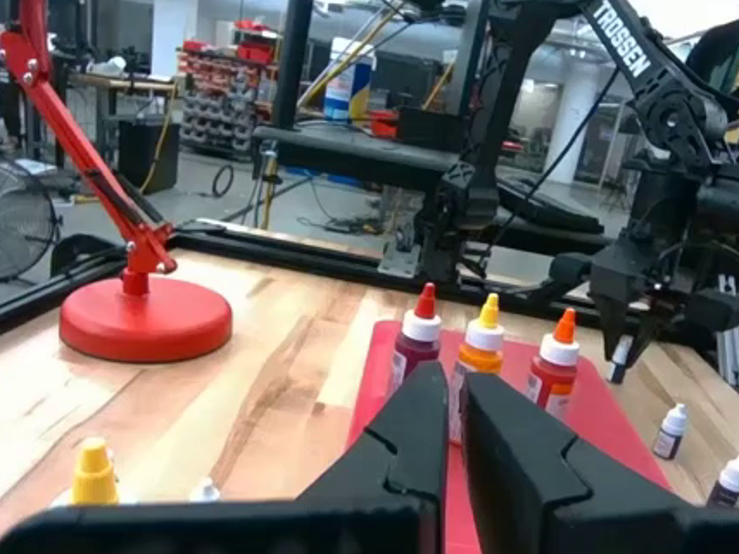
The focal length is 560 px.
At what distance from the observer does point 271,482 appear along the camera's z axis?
361 millimetres

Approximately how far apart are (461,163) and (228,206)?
336.2cm

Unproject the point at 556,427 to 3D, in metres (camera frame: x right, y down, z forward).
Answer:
(0.026, 0.021, 0.075)

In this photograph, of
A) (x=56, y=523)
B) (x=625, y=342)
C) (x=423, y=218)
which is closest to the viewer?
(x=56, y=523)

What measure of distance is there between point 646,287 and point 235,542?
0.554 metres

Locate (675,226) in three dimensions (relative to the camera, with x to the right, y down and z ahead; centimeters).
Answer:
(29.3, -4.8, 51.4)

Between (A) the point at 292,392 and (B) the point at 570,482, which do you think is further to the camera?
(A) the point at 292,392

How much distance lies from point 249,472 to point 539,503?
337 mm

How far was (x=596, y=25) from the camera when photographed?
22.19 inches

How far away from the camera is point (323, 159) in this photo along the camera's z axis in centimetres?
109.3

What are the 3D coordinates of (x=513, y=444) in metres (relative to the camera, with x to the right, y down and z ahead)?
(0.019, 0.022, 0.071)

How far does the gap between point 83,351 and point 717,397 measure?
0.642 m

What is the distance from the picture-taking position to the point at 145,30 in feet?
14.820

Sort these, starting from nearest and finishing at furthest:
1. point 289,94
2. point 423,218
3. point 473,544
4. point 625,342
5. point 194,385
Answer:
point 473,544 → point 194,385 → point 625,342 → point 423,218 → point 289,94

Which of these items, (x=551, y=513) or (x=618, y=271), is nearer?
(x=551, y=513)

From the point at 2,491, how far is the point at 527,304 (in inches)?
24.08

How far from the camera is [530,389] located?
1.416 ft

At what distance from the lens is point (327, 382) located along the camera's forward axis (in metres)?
0.496

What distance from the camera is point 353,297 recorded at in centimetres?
71.0

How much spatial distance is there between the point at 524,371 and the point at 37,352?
0.426 meters

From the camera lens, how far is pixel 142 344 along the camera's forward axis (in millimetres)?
478

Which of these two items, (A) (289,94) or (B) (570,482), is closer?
(B) (570,482)

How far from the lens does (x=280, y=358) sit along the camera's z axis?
1.723 ft
